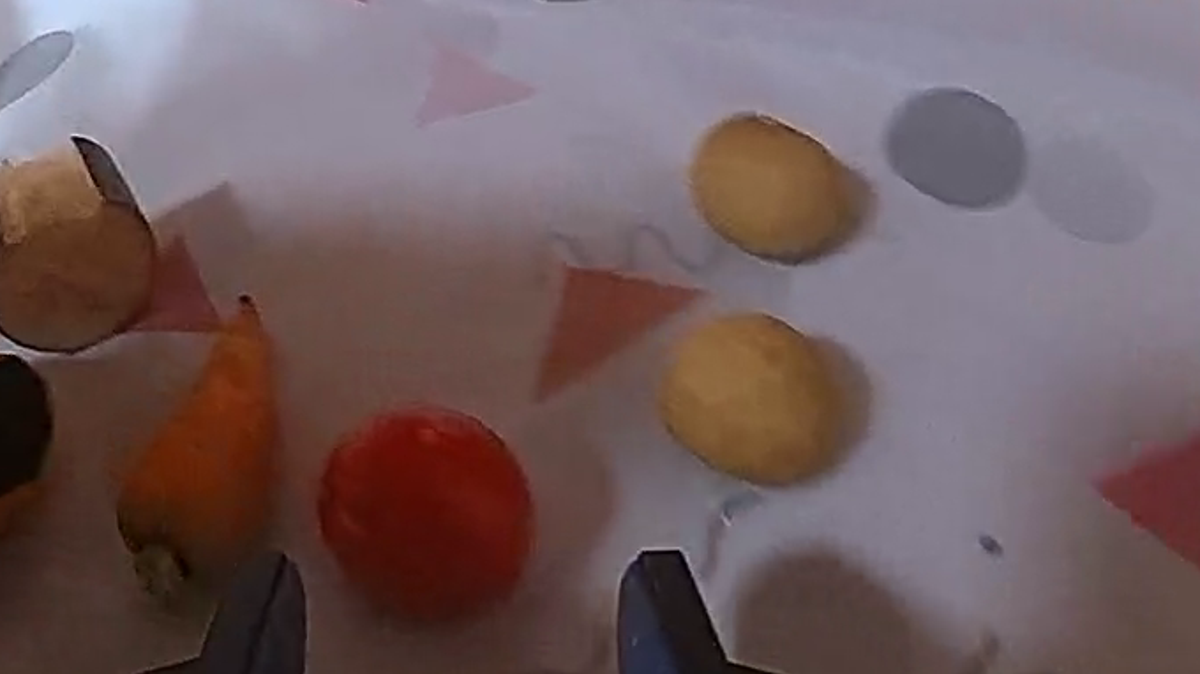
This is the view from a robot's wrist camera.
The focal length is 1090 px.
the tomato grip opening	3 centimeters
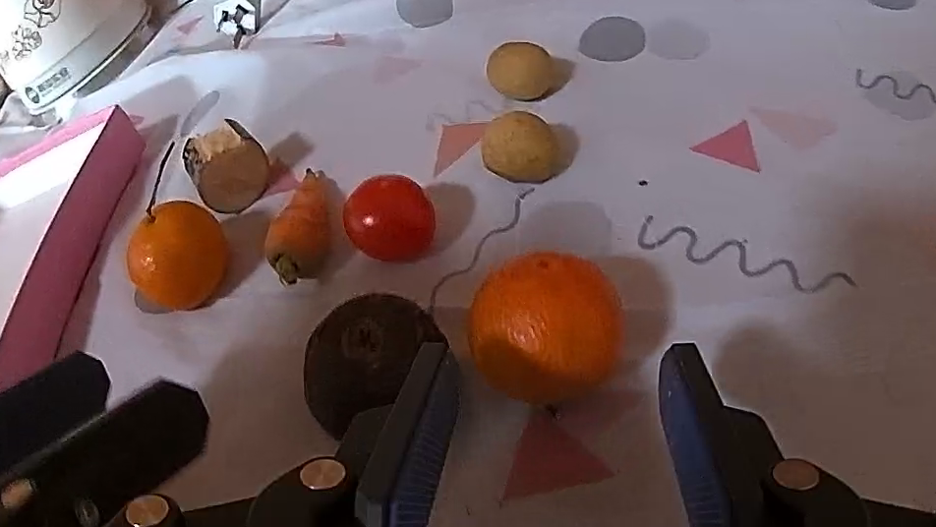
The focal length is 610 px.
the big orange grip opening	4 centimeters
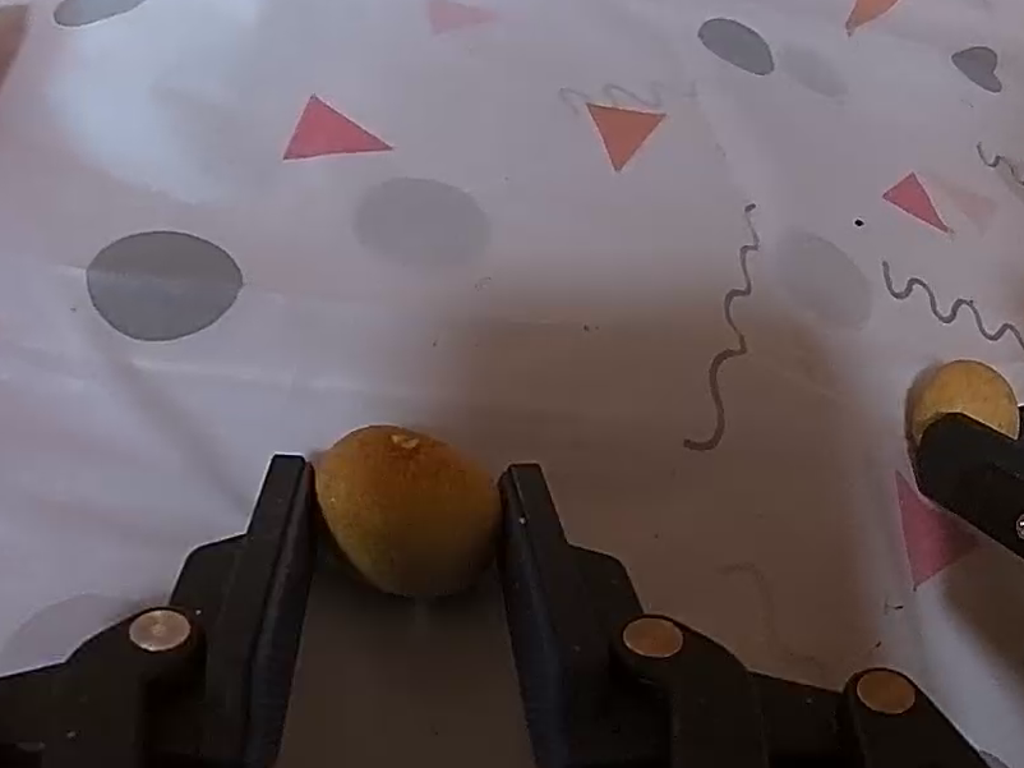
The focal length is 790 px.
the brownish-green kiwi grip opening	3 centimeters
